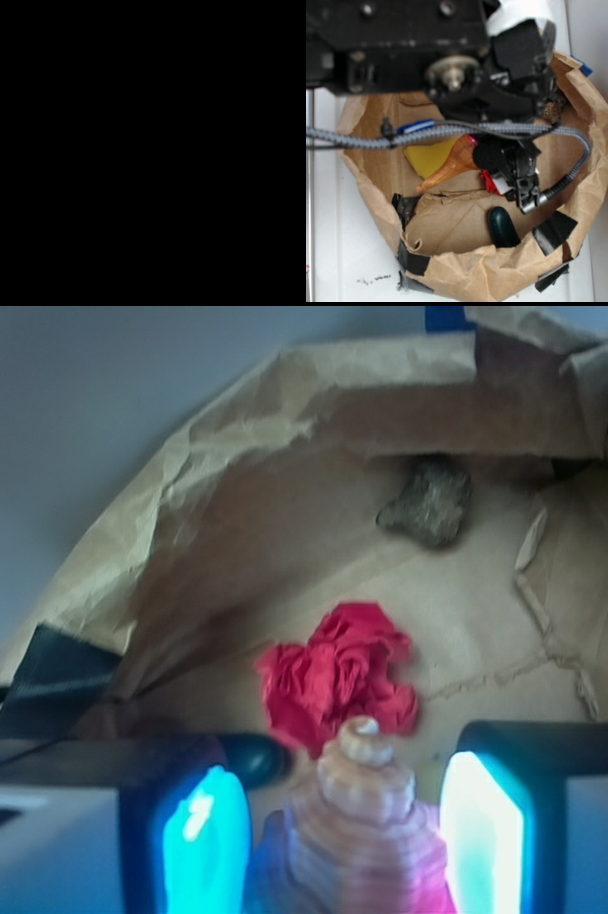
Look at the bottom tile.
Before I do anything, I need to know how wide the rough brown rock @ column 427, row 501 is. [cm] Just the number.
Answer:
3.0
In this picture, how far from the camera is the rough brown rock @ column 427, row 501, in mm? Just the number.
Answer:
172
